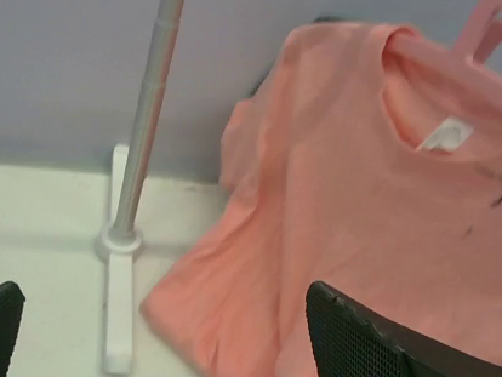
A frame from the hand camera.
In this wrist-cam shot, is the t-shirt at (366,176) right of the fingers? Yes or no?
yes
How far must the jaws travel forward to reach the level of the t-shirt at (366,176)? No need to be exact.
About 25 centimeters.
